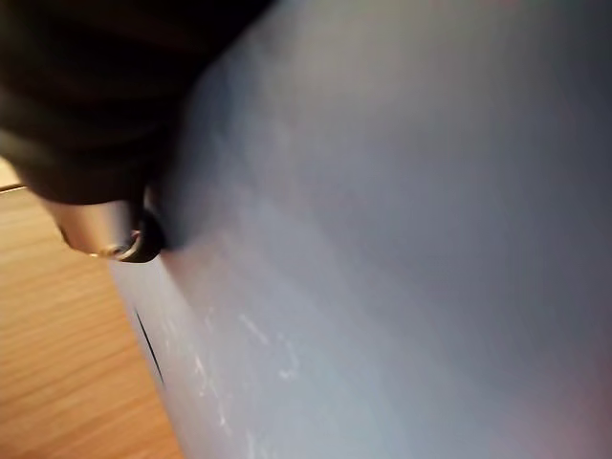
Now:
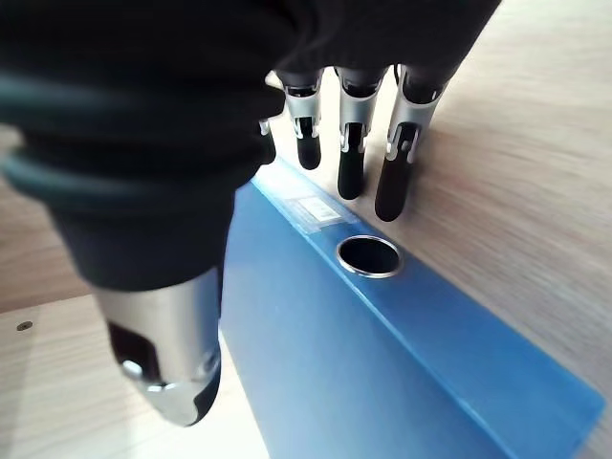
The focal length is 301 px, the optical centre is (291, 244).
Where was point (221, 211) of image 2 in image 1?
on the gripper
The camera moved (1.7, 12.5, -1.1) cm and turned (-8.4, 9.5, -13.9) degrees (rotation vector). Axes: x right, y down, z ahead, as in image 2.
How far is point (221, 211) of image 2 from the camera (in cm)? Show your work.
Match in image 1: it moves with the camera, so can't triangulate
Depth: about 6.7 cm
